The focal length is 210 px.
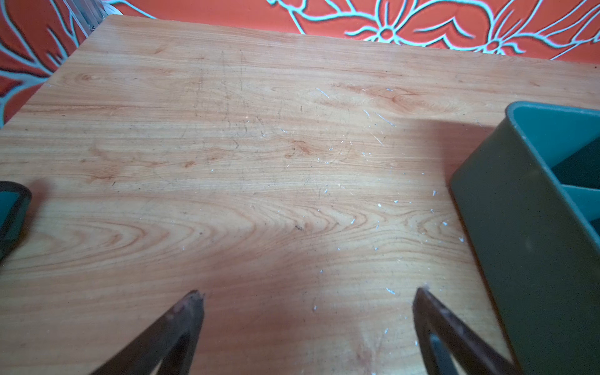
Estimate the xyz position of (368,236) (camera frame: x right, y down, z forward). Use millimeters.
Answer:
(56, 46, 186)

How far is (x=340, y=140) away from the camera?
0.244m

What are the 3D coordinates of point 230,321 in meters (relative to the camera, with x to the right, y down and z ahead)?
(-0.051, 0.090, 0.143)

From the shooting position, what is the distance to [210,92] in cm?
26.2

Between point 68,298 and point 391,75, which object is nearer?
point 68,298

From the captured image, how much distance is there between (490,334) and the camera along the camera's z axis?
0.159 metres

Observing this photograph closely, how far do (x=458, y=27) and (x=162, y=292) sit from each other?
0.585 meters

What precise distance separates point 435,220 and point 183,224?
228mm

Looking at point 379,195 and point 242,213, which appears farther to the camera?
point 379,195

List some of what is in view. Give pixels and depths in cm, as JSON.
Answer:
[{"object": "tray wall", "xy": [526, 247], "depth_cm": 14.6}]

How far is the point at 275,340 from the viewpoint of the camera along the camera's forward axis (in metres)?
0.141

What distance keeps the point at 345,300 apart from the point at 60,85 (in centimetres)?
37.1

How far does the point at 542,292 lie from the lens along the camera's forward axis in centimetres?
13.6

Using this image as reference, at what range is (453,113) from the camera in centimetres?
29.5

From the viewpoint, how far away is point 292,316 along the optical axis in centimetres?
14.9

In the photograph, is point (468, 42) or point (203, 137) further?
point (468, 42)

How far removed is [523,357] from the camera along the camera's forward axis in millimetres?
147

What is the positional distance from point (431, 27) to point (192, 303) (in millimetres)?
531
